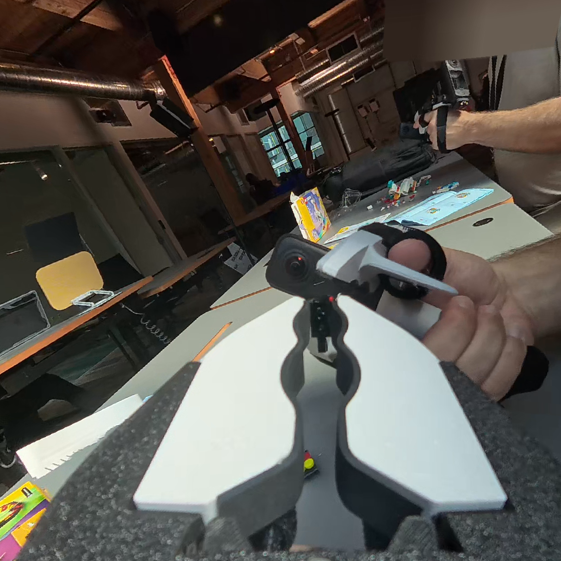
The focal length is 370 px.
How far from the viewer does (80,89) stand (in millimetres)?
4582

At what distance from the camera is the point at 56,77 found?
4.28 meters

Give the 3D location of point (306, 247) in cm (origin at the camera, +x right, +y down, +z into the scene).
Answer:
(2.3, -2.1, 29.1)

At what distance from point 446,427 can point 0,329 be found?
7.993 ft

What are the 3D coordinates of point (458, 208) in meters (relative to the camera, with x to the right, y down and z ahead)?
(0.394, -0.147, 0.791)

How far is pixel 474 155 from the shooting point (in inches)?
60.04

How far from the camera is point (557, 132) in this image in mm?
742

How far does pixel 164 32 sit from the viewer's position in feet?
16.80

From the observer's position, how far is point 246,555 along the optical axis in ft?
0.16

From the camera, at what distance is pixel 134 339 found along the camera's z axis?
2.67 metres

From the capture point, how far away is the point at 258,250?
191.93 inches

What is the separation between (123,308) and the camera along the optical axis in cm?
233.3

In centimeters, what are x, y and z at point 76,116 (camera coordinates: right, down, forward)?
(-263.2, -207.9, 569.3)
